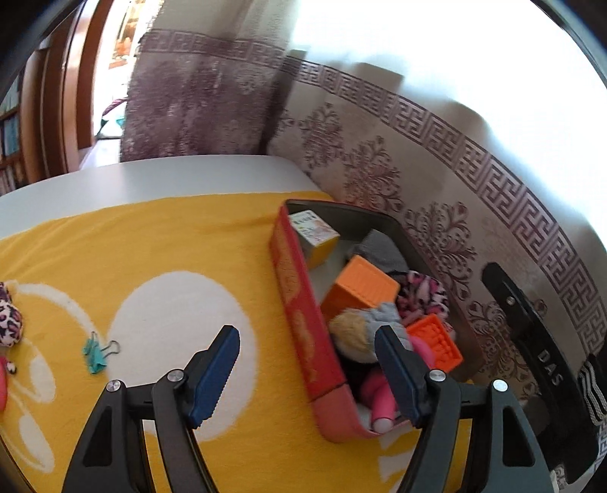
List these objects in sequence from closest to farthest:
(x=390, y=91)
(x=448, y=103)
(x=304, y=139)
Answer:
(x=448, y=103)
(x=390, y=91)
(x=304, y=139)

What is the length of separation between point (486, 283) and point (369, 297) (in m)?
0.10

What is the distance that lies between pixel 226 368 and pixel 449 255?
255mm

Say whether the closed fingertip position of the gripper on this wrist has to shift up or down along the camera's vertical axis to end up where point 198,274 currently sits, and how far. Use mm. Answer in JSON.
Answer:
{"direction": "up", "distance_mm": 27}

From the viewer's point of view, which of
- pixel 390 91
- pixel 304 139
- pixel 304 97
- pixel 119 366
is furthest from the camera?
pixel 304 139

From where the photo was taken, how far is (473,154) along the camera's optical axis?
0.18m

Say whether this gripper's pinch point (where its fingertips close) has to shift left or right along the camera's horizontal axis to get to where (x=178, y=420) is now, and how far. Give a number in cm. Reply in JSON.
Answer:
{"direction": "left", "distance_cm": 3.8}

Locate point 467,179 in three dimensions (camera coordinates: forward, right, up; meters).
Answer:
(0.196, 0.173, 0.095)

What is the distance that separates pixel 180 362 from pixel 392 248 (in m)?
0.25

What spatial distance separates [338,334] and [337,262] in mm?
151

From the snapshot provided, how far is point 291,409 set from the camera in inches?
6.13

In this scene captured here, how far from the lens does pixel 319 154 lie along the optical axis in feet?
1.37

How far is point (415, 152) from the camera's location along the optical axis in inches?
9.82

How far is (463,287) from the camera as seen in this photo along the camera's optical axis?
0.23 m

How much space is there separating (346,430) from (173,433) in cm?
11.3

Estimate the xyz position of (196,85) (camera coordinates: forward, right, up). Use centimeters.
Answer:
(33.4, -23.2, 37.8)

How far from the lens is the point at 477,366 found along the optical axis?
6.95 inches

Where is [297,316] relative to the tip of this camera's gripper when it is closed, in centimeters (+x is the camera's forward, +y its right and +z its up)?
(5.8, -0.8, -0.6)

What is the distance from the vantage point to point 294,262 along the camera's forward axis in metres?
0.20

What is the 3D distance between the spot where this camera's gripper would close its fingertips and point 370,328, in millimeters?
40

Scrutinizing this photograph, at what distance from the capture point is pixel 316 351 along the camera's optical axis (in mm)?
157

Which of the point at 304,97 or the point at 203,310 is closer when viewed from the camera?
the point at 203,310

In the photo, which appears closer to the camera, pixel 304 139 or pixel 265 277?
pixel 265 277

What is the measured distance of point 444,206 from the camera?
0.768 ft

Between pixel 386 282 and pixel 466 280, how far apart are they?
111 millimetres

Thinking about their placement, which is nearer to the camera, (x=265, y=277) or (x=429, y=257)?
(x=265, y=277)

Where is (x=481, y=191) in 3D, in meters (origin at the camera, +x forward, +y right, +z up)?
(0.183, 0.180, 0.078)
